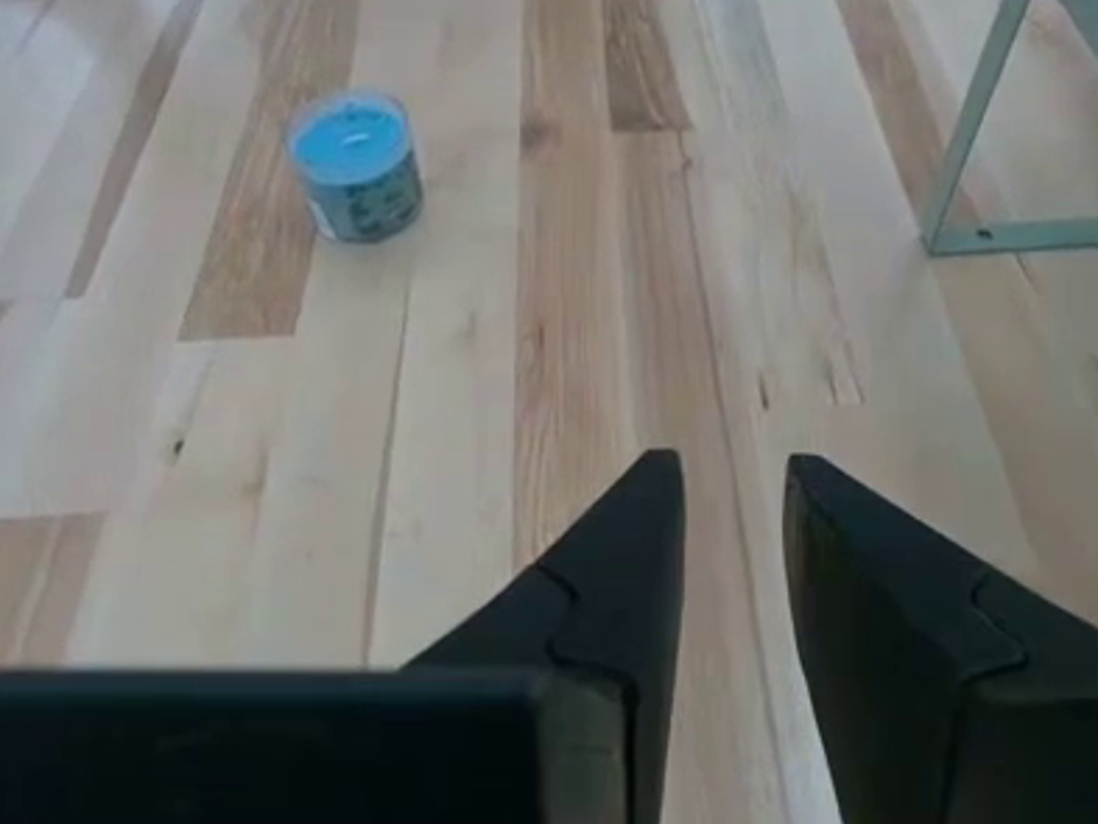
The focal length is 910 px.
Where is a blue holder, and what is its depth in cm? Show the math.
Pixel: (356, 163)
Edge pixels: (336, 97), (383, 237)
Span in the image = √((383 − 336)² + (237 − 97)²) = 148 px
Actual span ≈ 6.3 cm
Distance = focal length × actual span / span in the image = 910 × 6.3 / 148 = 38.7 cm
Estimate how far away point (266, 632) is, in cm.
28.3
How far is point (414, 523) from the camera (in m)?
0.307
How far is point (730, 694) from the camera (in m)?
0.275
